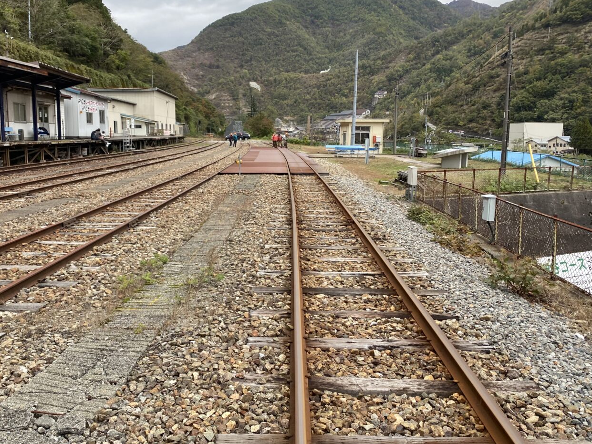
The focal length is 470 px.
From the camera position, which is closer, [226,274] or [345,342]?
[345,342]

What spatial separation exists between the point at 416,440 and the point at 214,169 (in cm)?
1958

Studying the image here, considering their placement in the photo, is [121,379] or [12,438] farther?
[121,379]

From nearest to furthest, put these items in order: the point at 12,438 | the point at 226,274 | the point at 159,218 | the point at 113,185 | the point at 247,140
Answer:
1. the point at 12,438
2. the point at 226,274
3. the point at 159,218
4. the point at 113,185
5. the point at 247,140

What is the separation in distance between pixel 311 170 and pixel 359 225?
12490 millimetres

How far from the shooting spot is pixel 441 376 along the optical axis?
388 cm

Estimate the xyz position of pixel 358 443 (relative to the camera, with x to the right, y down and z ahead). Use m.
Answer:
(0.38, 1.38, 3.00)

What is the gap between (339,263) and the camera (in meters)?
7.06

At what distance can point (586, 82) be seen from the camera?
7930cm

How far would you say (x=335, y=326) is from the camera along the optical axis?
479 centimetres

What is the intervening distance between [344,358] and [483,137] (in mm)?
82846

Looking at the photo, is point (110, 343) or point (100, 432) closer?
point (100, 432)

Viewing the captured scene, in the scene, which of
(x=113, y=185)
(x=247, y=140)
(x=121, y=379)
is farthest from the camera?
(x=247, y=140)

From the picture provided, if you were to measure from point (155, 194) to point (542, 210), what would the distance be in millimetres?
16385

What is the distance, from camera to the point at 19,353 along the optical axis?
402 centimetres

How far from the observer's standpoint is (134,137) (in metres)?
40.2

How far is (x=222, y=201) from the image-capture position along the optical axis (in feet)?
41.1

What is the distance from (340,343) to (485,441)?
1557 mm

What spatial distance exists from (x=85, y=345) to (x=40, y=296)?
1.53 meters

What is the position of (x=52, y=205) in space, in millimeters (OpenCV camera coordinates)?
(-5972, -410, 11201)

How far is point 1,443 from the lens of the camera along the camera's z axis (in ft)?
9.39

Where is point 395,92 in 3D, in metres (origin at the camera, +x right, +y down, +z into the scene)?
(8.79, -11.46, 41.50)

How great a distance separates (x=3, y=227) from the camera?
8748 mm
